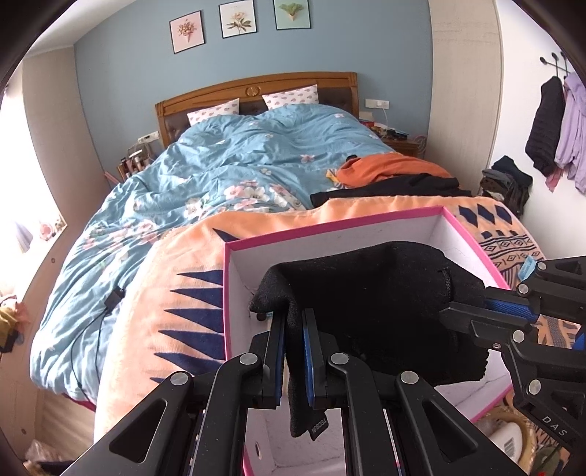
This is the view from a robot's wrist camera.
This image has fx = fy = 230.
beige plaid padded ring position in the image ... no beige plaid padded ring in view
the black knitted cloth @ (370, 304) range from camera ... 5 in
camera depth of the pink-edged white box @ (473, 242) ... 8 in
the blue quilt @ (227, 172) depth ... 31 in
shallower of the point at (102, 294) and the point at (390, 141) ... the point at (102, 294)
